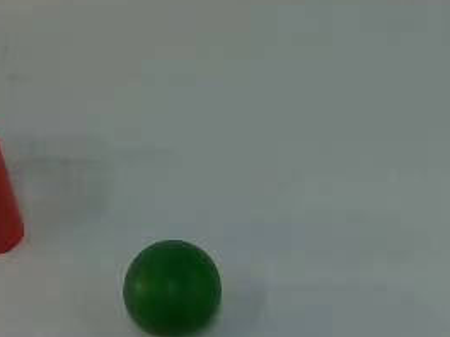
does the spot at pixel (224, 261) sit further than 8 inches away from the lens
Yes
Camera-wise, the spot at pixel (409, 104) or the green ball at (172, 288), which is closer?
The green ball at (172, 288)
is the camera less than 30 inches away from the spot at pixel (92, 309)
Yes
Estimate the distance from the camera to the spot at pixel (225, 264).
19.6 inches
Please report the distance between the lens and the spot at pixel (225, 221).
20.4 inches
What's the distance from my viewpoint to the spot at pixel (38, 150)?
22.0 inches
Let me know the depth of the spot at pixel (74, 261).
19.8 inches
